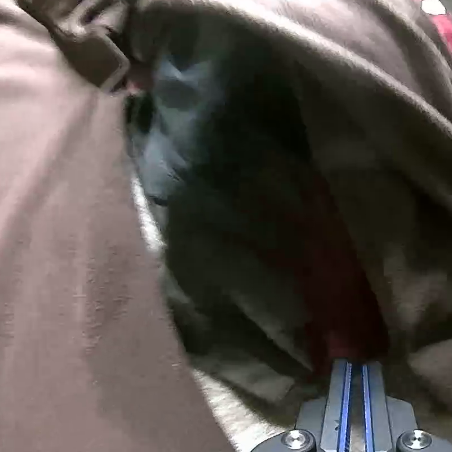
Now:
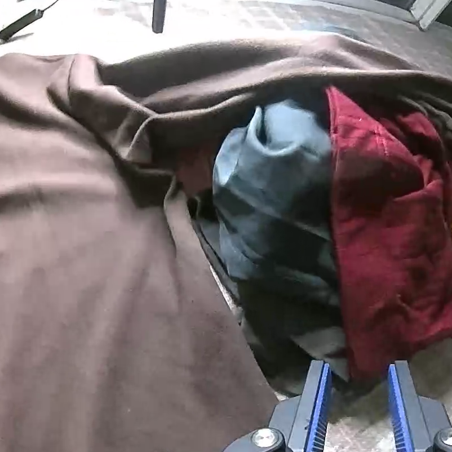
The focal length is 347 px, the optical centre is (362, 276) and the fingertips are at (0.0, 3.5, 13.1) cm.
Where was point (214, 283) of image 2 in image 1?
[132, 208]
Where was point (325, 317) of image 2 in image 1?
[281, 277]
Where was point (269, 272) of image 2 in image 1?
[203, 197]
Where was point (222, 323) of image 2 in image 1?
[131, 261]
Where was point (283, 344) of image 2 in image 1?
[221, 306]
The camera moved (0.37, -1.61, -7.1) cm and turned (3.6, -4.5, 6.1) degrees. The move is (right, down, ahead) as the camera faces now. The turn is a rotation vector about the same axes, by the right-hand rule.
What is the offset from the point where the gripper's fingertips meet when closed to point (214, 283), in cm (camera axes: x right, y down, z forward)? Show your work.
Same point in image 1: (132, 208)
Lens distortion: too large to triangulate
Depth by eye ≈ 19.3 cm
Right of the camera ≈ -8.8 cm
Down from the camera ≈ 0.4 cm
From the fingertips = (right, down, depth) - fingertips = (-8.8, 0.4, 19.3) - (0.0, 3.5, 13.1) = (-8.8, -3.1, 6.2) cm
Between the fingers? no
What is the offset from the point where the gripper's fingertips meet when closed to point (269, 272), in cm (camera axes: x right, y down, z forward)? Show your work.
Same point in image 1: (203, 197)
Lens distortion: too large to triangulate
Depth by eye ≈ 18.6 cm
Right of the camera = (x - centre x) · depth / focal length = (269 - 362) · 18.6 / 347 = -5.0 cm
Down from the camera = (y - centre y) · depth / focal length = (272 - 276) · 18.6 / 347 = -0.2 cm
From the fingertips = (right, down, depth) - fingertips = (-5.0, -0.2, 18.6) - (0.0, 3.5, 13.1) = (-5.0, -3.7, 5.5) cm
Between the fingers? no
